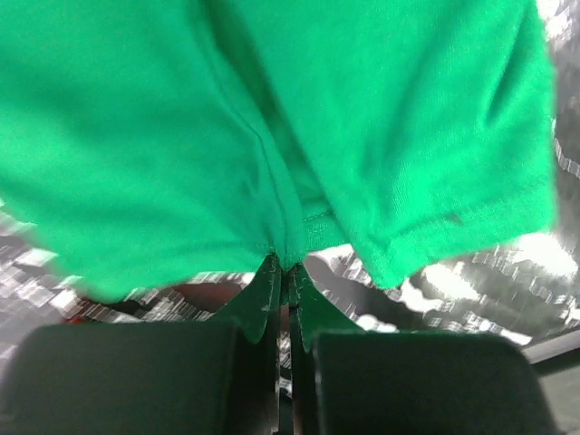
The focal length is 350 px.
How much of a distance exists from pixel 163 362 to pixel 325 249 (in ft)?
0.452

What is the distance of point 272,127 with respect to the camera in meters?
0.127

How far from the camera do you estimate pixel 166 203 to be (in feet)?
0.491

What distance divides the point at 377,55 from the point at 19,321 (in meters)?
0.283

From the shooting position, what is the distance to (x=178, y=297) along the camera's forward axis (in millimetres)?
208

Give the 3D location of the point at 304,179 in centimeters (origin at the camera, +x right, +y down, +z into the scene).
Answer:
(0.5, -1.6, 13.8)

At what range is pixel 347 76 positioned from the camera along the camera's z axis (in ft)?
0.369

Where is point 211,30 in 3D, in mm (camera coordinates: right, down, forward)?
(-25, -59, 108)

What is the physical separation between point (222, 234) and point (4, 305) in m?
0.183

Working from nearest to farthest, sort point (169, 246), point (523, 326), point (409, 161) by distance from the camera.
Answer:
point (409, 161) → point (169, 246) → point (523, 326)

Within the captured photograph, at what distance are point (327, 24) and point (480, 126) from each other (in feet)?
0.194

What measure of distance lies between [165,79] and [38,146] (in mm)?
62

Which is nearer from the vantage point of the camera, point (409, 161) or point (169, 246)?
point (409, 161)

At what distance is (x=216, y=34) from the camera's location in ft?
0.357

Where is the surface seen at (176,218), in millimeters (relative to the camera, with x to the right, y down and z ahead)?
(-51, -1, 155)

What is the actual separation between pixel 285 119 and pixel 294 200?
0.033 m

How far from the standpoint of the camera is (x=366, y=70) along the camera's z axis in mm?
111

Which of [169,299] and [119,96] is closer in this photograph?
[119,96]

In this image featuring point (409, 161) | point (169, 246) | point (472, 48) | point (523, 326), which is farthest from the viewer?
point (523, 326)

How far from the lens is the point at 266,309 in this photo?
85 mm

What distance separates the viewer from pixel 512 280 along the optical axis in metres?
0.170

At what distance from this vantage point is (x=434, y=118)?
0.376 ft

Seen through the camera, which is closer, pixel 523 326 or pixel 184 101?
pixel 184 101
